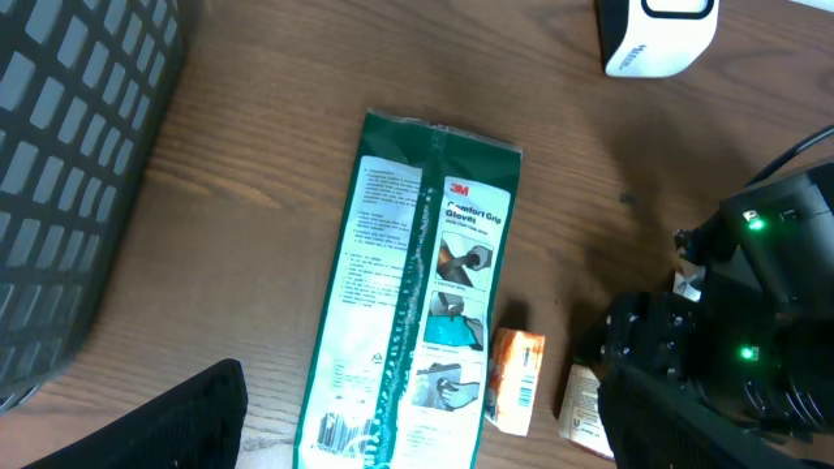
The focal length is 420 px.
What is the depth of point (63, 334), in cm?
28.6
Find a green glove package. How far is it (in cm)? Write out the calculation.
Pixel: (392, 409)
Opposite edges: (328, 289), (490, 317)
Size in pixels = sqrt((490 - 328)^2 + (317 - 289)^2) = 164 px
Real size ≈ 12.9 cm
Distance = focal length * real size / size in pixels = 420 * 12.9 / 164 = 33.0 cm
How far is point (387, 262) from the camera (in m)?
0.323
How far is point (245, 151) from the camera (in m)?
0.370
